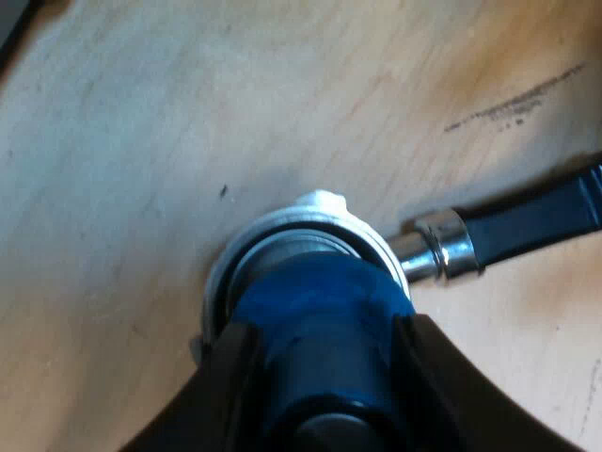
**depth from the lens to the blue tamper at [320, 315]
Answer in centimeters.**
13 centimeters

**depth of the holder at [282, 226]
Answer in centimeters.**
17 centimeters

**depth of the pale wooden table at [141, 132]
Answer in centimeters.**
20 centimeters

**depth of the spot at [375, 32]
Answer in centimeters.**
22 centimeters

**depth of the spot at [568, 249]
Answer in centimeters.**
22 centimeters

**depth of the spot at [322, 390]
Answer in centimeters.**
9 centimeters

